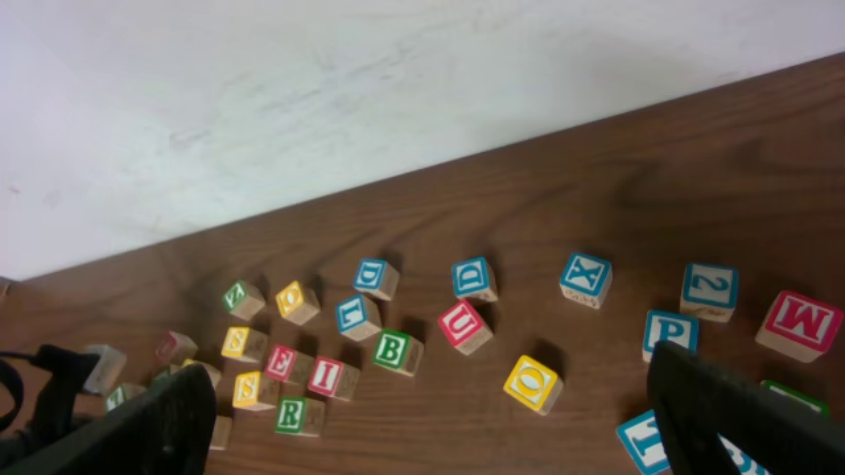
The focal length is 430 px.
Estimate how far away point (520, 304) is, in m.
0.367
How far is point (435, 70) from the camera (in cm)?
37.8
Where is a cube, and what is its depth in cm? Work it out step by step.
Pixel: (588, 272)
Opposite edges: (578, 301), (594, 257)
Apparent size = √((594 - 578)² + (301 - 257)²) = 47 px
True size ≈ 3.5 cm
Distance = focal length · true size / apparent size = 430 · 3.5 / 47 = 32.0 cm
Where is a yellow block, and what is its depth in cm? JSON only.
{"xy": [239, 331], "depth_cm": 44.8}
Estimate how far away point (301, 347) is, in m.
0.444
